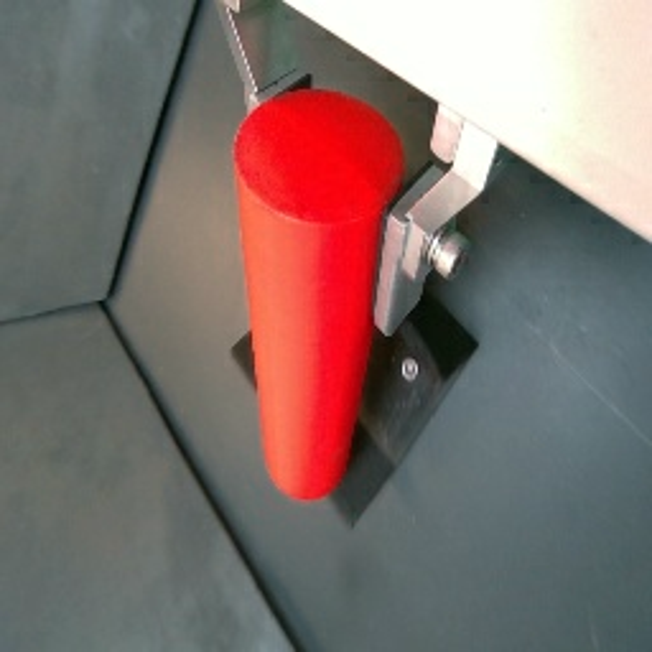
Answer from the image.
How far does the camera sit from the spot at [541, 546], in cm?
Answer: Approximately 21.6 cm.
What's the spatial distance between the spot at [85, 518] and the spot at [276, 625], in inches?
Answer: ~7.1 in
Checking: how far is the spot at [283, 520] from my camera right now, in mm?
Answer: It's 312 mm away.
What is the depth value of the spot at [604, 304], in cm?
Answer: The camera is 19.2 cm from the spot at [604, 304].
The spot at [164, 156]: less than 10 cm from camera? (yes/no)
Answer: No.
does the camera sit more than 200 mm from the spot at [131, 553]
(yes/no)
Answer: Yes.
